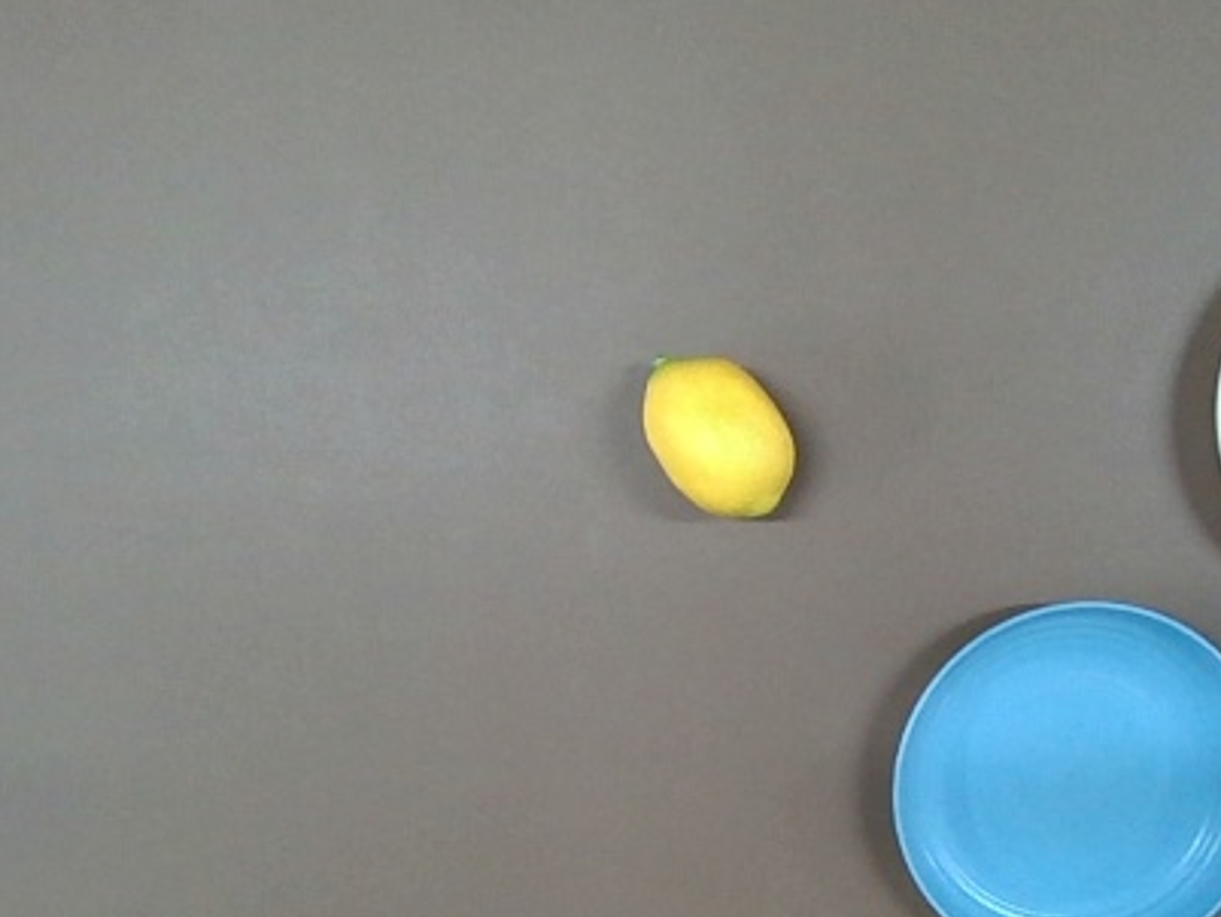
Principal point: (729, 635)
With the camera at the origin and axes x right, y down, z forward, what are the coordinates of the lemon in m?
(-0.007, -0.098, 0.553)
